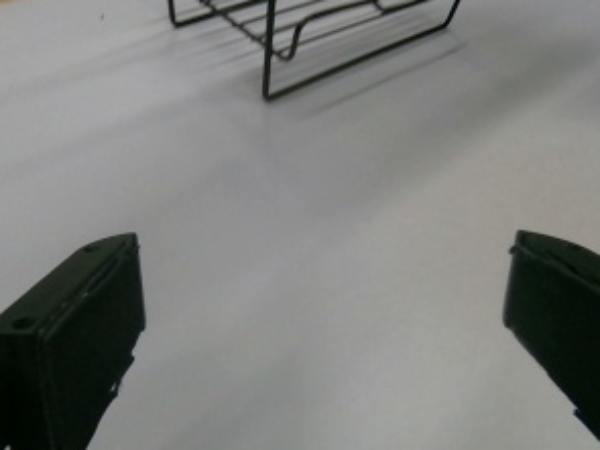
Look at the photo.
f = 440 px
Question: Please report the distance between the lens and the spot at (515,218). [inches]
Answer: The spot at (515,218) sits 9.5 inches from the camera.

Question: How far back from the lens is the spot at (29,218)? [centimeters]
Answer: The distance from the camera to the spot at (29,218) is 19.8 centimeters.

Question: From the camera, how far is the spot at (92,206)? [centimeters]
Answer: The spot at (92,206) is at a depth of 20.8 centimeters.

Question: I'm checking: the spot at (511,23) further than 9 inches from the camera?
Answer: Yes

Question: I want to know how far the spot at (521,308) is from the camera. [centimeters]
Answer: The spot at (521,308) appears at a camera distance of 8.9 centimeters.

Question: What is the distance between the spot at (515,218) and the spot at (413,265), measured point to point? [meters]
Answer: A straight line from the spot at (515,218) to the spot at (413,265) would be 0.072 meters long.

